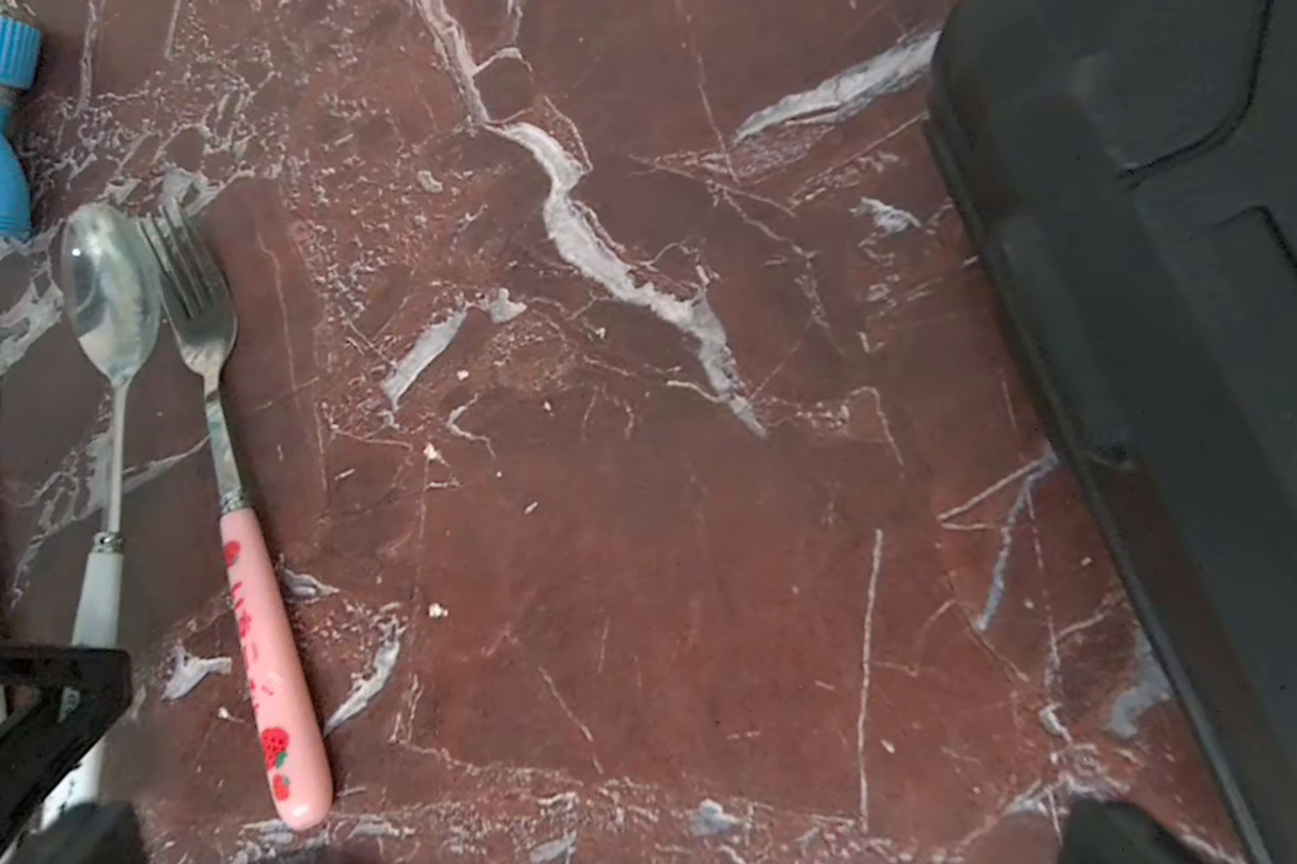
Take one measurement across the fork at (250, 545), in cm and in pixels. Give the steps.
Physical size ≈ 18.4 cm
Edges: (176, 210), (313, 826)
Size in the image = sqrt((313 - 176)^2 + (826 - 210)^2) = 631 px
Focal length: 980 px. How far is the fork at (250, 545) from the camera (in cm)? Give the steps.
Distance = focal length * physical size / size in the image = 980 * 18.4 / 631 = 28.6 cm
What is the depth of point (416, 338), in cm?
28.8
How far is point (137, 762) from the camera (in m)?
0.293
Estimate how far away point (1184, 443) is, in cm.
14.6
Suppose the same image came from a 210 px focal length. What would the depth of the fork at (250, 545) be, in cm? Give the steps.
Distance = focal length * physical size / size in the image = 210 * 18.4 / 631 = 6.1 cm
